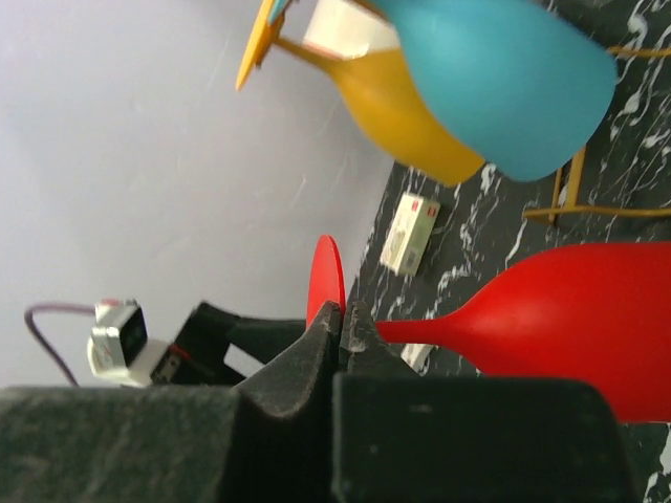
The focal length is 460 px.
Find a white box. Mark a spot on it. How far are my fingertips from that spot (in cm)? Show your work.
Where the fingertips would meet: at (343, 310), depth ≈ 14.9 cm
White box: at (414, 219), depth ≈ 64.5 cm
Forward = object depth - fingertip depth = 64.5 - 14.9 = 49.6 cm
Right of the fingertips ≈ 7.4 cm
Down from the fingertips ≈ -6.9 cm
Straight-line distance = √(forward² + right² + down²) = √(49.6² + 7.4² + (-6.9)²) = 50.6 cm
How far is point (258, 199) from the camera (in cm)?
76.2
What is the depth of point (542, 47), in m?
0.217
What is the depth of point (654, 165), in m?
0.395
